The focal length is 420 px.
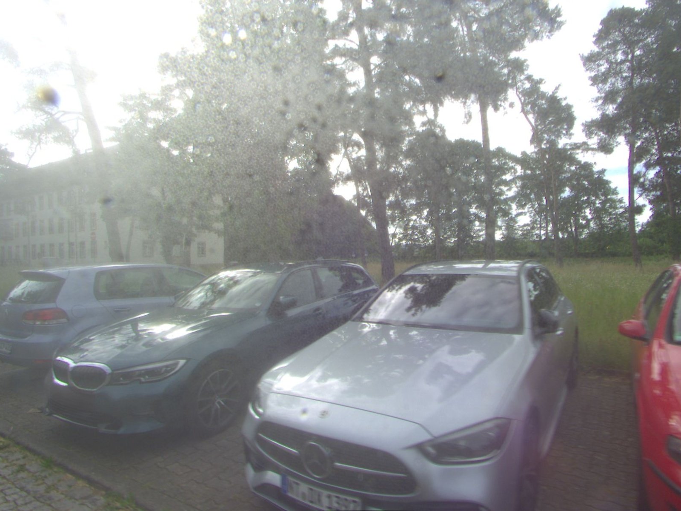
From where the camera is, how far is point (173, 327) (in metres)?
3.96

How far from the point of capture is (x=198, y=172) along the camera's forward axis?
25168mm

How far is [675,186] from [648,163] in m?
4.06

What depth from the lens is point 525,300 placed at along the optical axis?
324cm

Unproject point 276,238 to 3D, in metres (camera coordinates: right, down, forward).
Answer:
(-3.75, -0.94, 24.93)

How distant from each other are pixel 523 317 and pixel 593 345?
10.5ft

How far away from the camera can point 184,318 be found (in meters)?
4.20

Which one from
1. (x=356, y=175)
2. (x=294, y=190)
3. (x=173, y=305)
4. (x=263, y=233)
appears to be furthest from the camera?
(x=263, y=233)

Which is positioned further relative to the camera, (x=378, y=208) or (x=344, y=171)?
(x=378, y=208)

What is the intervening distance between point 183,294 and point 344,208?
17.0 ft

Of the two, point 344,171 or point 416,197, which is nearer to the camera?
point 344,171

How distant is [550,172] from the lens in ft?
162

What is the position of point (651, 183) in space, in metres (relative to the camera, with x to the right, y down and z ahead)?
(33.94, -7.54, 43.74)

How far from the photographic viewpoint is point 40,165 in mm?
22883

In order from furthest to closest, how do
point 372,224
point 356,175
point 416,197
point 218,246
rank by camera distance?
point 218,246
point 416,197
point 372,224
point 356,175

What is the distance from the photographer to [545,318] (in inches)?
120

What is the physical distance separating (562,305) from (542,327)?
1333 millimetres

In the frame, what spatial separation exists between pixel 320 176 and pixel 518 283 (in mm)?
20582

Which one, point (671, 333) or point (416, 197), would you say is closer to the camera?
point (671, 333)

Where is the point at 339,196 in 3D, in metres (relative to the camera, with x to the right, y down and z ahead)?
(-0.03, -1.32, 9.81)

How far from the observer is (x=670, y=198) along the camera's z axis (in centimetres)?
3942

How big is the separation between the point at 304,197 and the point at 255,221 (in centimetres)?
486

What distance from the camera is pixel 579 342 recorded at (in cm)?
542
